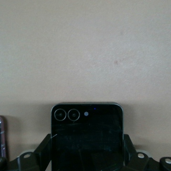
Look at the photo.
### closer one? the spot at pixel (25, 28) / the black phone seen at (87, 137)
The black phone seen at (87, 137).

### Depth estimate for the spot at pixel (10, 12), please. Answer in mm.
158 mm.

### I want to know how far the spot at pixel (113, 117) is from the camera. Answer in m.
0.130 m.

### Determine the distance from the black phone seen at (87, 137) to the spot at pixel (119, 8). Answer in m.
0.136 m.

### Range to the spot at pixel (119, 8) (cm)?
14.5 cm.

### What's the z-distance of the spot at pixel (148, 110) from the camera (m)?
0.141 m.

